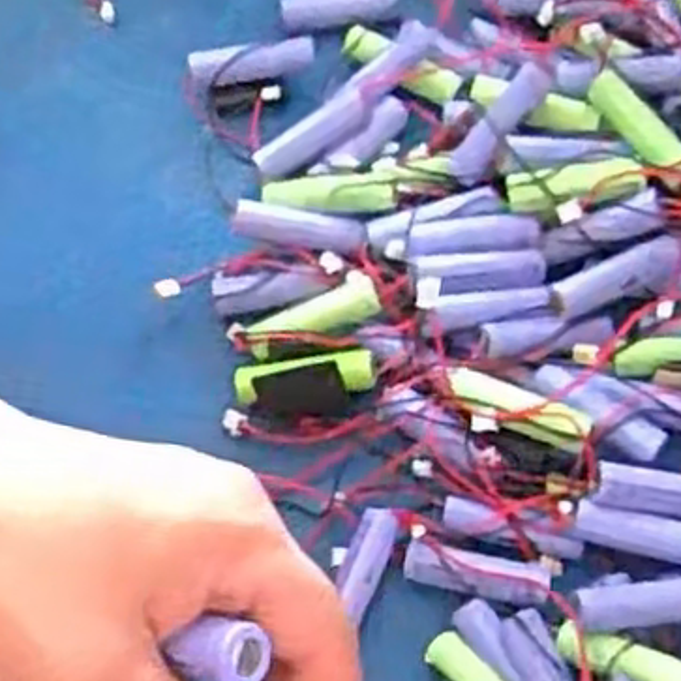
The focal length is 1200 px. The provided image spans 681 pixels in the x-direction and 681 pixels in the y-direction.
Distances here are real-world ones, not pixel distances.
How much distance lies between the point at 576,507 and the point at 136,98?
0.262m

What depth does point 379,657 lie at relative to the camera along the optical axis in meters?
0.399

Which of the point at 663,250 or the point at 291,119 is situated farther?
the point at 291,119

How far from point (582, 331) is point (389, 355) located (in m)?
0.070

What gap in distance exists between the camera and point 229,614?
0.245 meters

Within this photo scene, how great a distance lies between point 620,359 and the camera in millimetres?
424

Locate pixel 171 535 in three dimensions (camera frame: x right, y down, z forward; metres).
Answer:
(-0.033, 0.039, 0.237)

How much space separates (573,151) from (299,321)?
118 mm

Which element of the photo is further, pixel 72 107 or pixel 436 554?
pixel 72 107

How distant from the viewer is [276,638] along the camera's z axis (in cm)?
25.2

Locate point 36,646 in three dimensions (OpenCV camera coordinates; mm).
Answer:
(-58, 59, 230)

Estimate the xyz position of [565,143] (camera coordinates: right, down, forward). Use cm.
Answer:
(8.3, -7.2, 44.3)

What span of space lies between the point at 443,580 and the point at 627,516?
6.5 cm

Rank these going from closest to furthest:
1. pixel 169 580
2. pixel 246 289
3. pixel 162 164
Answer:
pixel 169 580 < pixel 246 289 < pixel 162 164

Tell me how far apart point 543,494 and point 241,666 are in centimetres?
18.4

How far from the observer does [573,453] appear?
0.404 metres

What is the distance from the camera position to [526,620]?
381 mm

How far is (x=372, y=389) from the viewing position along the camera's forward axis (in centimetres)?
42.8

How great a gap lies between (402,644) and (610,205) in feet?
0.565

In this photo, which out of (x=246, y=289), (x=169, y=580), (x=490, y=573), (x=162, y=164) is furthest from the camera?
(x=162, y=164)

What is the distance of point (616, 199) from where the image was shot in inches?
16.94

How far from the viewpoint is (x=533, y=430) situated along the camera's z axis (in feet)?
1.303
